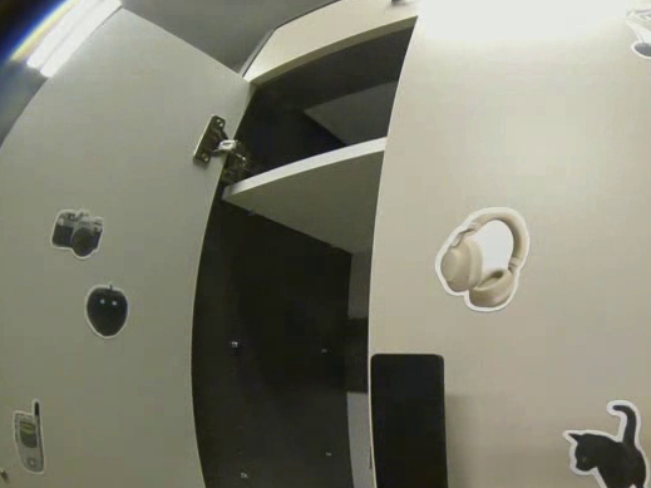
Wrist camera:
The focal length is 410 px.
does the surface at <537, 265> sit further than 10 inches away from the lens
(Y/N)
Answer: N
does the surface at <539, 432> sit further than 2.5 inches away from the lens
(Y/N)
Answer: Y
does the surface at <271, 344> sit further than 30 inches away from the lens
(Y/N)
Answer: N
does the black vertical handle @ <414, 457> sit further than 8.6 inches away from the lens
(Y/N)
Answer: N
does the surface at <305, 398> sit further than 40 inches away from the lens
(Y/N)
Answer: N
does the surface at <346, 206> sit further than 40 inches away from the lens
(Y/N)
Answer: N
